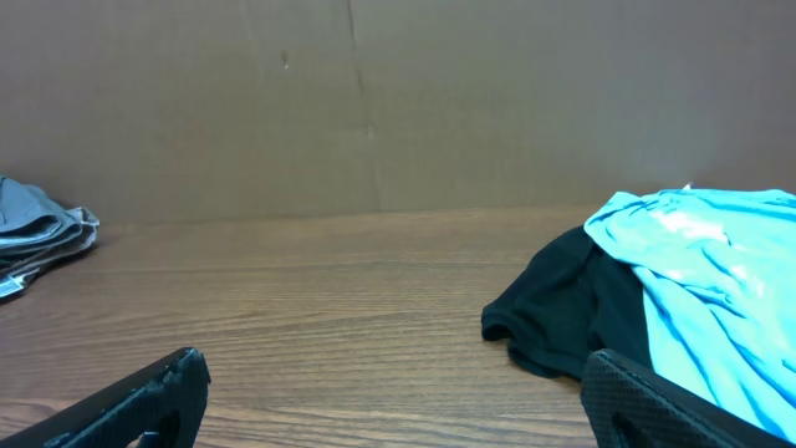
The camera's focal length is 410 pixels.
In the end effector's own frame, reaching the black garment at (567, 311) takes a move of 6.0 inches right, 5.9 inches down and 8.7 inches forward.
